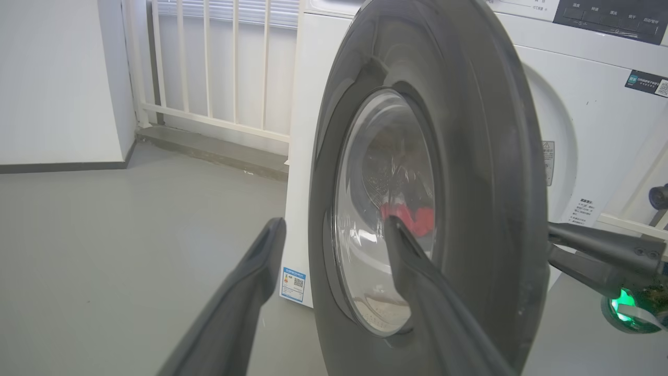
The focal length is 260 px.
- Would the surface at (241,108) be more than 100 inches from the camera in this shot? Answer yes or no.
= no
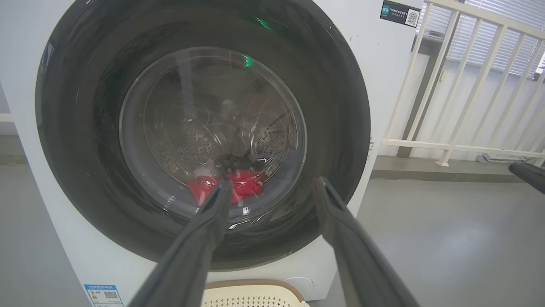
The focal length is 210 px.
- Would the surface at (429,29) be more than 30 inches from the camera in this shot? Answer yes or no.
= yes
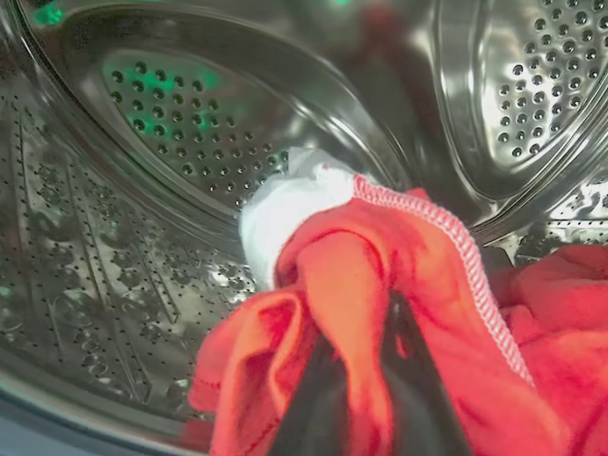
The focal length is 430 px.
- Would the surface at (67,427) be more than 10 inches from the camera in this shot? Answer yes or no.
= no
